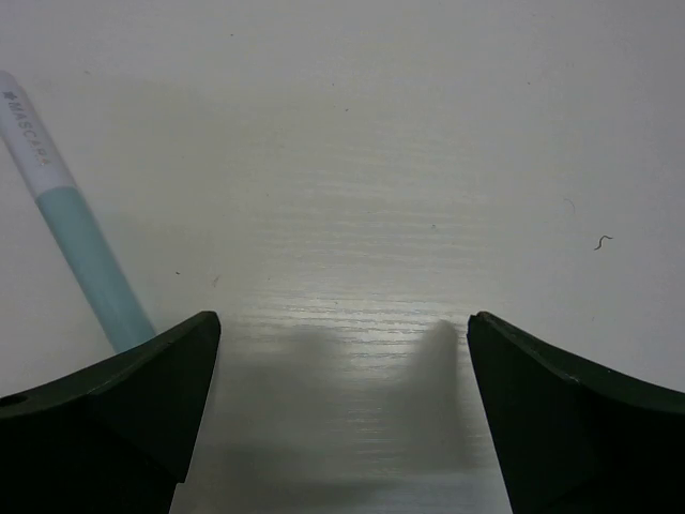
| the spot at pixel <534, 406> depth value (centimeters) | 10.0 |
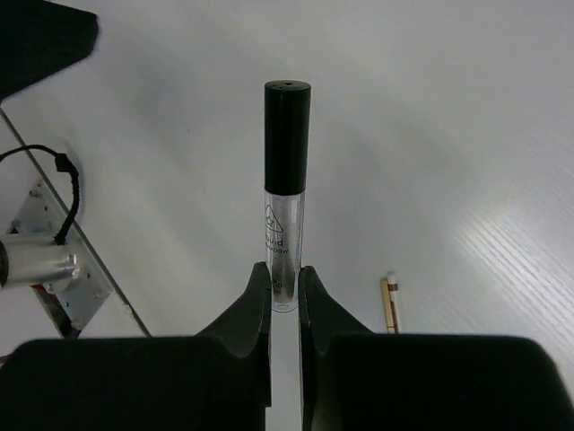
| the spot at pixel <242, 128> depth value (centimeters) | 36.0 |
